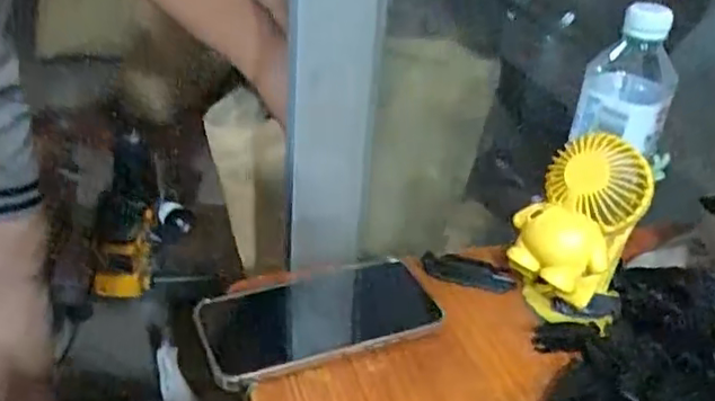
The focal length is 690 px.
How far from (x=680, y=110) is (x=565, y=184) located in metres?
0.737

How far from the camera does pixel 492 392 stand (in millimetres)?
457

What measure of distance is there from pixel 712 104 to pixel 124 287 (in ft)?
3.358

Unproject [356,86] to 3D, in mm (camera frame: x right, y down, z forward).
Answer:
(-1, -105, 635)

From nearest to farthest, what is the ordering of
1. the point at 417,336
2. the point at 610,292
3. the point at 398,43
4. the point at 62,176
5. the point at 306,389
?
the point at 306,389 < the point at 417,336 < the point at 610,292 < the point at 398,43 < the point at 62,176

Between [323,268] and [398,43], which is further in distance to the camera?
[398,43]

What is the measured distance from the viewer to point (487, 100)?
850 millimetres

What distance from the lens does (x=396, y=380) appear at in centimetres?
45.9

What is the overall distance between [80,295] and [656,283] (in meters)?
1.109

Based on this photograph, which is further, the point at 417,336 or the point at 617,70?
the point at 617,70

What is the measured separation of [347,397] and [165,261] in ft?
3.096

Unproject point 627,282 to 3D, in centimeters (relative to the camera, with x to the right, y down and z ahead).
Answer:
(21.0, 6.3, 53.7)

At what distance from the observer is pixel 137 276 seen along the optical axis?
1.227m

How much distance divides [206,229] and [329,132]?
0.666 m

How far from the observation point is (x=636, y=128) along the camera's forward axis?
1.740 ft

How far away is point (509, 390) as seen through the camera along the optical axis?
46.1cm

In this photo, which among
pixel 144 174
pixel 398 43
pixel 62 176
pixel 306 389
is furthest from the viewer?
pixel 62 176

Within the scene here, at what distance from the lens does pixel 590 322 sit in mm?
507

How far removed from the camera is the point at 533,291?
0.542 metres

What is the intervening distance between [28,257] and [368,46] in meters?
0.512

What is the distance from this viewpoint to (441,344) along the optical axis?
1.621 feet

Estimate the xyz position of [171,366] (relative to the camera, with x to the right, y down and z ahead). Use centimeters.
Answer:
(-25.4, 22.8, 94.9)

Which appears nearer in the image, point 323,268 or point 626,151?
point 626,151
